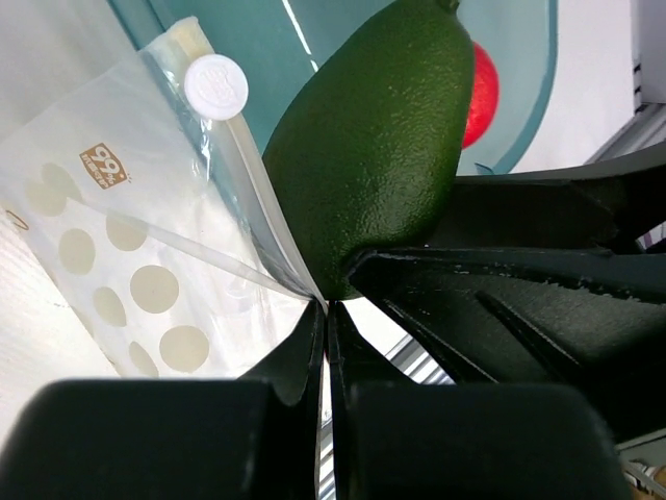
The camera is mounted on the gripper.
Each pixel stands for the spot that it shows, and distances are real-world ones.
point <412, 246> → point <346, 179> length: 3 centimeters
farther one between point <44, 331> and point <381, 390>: point <44, 331>
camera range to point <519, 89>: 30 centimeters
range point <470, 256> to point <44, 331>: 28 centimeters
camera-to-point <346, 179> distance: 12 centimeters
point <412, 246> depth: 12 centimeters
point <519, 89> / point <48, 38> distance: 30 centimeters
